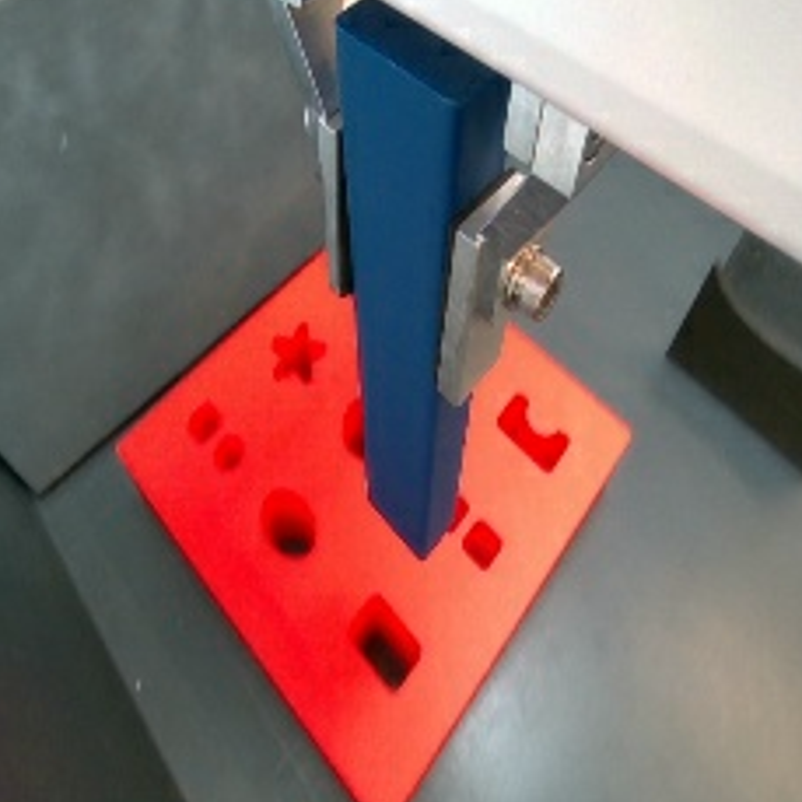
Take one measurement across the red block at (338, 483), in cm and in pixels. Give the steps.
Real size ~ 22.8 cm
Edge pixels: (202, 364), (510, 634)
Apparent size = sqrt((510 - 202)**2 + (634 - 364)**2) = 410 px
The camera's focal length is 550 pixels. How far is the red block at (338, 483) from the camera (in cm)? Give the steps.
Distance = focal length * real size / apparent size = 550 * 22.8 / 410 = 30.6 cm
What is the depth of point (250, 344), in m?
0.370
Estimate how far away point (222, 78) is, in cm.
41.5
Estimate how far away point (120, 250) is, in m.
0.388
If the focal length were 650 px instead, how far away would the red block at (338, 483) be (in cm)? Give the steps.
Distance = focal length * real size / apparent size = 650 * 22.8 / 410 = 36.1 cm
